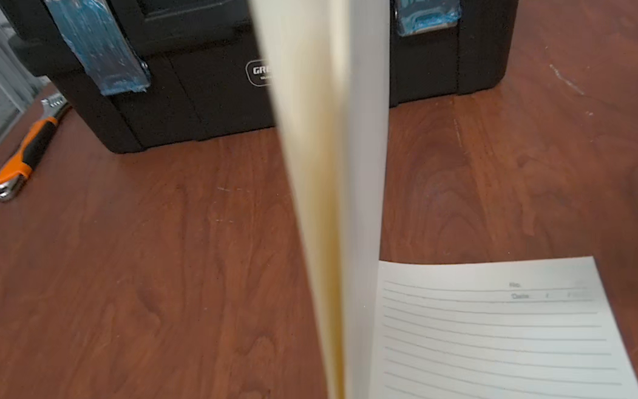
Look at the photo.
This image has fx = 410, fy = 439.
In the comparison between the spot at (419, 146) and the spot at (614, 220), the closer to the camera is the spot at (614, 220).
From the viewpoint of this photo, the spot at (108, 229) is 37.3 centimetres away.
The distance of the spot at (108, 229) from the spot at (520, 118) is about 36.7 centimetres.
